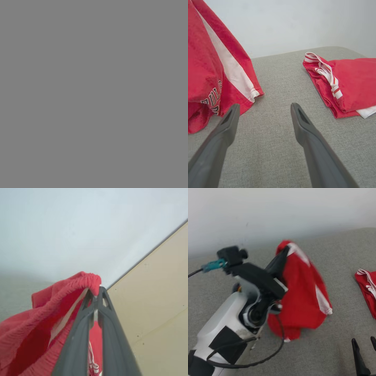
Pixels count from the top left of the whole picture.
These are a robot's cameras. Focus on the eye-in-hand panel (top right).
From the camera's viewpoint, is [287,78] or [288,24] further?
[288,24]

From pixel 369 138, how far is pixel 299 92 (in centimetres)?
13.4

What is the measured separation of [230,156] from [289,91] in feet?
0.529

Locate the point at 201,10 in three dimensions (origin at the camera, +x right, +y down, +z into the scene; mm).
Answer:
(-107, -113, 166)

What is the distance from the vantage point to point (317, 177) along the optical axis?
0.060 metres

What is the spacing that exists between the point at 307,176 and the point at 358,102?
0.135 metres

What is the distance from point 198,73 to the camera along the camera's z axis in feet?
0.560

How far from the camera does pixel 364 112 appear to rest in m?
0.208

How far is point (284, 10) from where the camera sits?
556mm

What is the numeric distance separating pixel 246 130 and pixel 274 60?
0.908 ft

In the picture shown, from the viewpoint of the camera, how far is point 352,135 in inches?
7.49

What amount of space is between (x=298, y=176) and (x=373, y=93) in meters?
0.181

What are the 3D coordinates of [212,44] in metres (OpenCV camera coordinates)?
(-0.102, -0.074, 0.183)

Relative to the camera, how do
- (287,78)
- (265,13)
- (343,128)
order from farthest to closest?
(265,13) > (287,78) > (343,128)

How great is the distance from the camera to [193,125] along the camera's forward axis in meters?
0.196

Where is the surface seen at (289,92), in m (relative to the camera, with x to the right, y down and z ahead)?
(0.016, -0.002, 0.260)

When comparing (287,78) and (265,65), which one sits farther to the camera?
(265,65)

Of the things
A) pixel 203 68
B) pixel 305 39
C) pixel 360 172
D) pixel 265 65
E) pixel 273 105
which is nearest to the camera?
pixel 360 172

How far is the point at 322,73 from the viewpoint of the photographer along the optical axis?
0.866 feet

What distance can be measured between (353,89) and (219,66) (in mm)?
223

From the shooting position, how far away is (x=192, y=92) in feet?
0.513

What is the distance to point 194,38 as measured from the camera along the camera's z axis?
166mm

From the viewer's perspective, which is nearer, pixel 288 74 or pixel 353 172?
pixel 353 172
